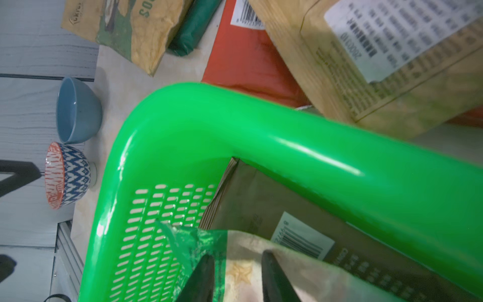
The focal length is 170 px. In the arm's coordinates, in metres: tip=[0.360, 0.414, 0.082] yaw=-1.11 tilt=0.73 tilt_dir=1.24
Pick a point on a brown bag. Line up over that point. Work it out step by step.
Brown bag: pixel (262, 199)
Where the gripper would land: (239, 257)
Error right in the picture ~ 0.005 m
Error up in the picture ~ 0.028 m
Picture right, in the arm's axes = (cos(yaw), sin(yaw)) = (cos(-1.11), sin(-1.11)) = (0.445, -0.896)
Picture up, in the arm's axes = (-sin(yaw), cos(yaw)) = (0.896, 0.445)
Move = error right * picture right + error up * picture up = 0.005 * (0.445, -0.896) + 0.028 * (0.896, 0.445) = (0.027, 0.008) m
Target = tip + move = (0.360, 0.414) + (0.027, 0.008) = (0.387, 0.422) m
Length of the move = sqrt(0.027**2 + 0.008**2) = 0.028 m
Lined up already (within 0.02 m)? 0.028 >= 0.02, so no
